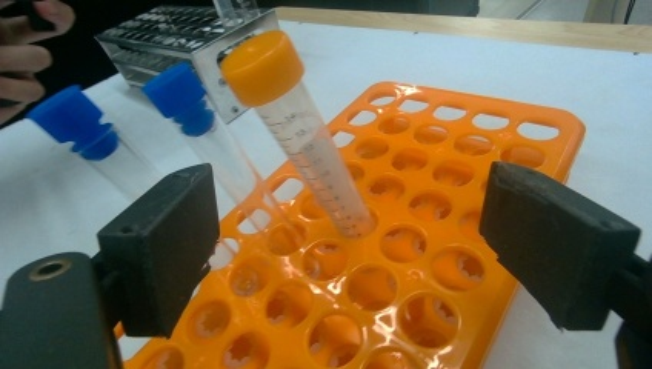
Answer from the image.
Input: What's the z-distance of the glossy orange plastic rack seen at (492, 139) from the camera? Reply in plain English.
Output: Approximately 16.3 cm.
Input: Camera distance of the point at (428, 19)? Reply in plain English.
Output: Close to 46.2 cm.
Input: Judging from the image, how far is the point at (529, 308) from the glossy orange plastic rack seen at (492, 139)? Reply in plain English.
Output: ~8.1 cm
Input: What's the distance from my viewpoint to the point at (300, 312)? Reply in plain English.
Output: Around 12.5 cm.
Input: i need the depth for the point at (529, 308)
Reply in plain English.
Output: The depth is 15.2 cm.
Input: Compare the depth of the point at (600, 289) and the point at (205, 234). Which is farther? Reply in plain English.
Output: The point at (205, 234) is deeper.
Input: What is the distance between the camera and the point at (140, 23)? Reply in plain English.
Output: 41.7 cm from the camera.
